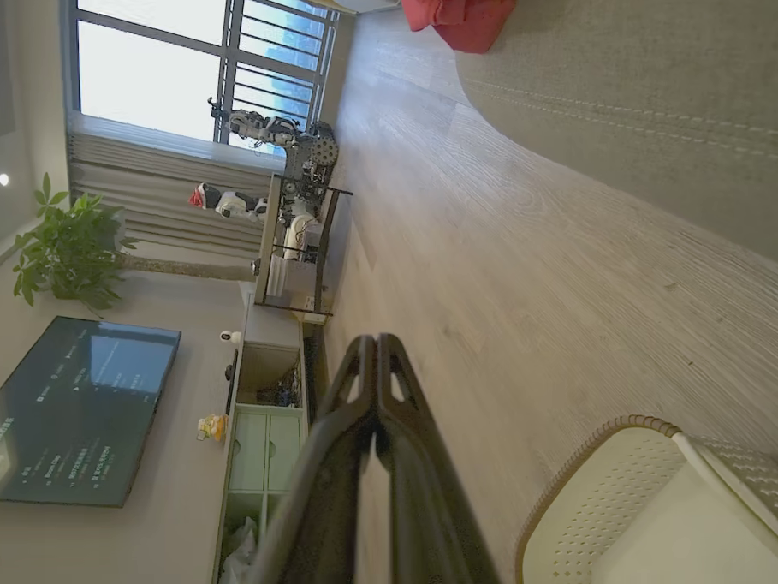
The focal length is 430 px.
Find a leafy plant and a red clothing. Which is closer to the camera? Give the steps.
Leafy plant: pixel (70, 265), depth: about 307.8 cm
Red clothing: pixel (466, 10), depth: about 34.0 cm
Comparison: 34.0 < 307.8
Closer to the camera: red clothing
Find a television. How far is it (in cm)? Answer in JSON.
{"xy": [51, 447], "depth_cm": 205.8}
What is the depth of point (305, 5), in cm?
337.2
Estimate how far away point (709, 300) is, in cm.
47.4
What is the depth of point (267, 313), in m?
2.569
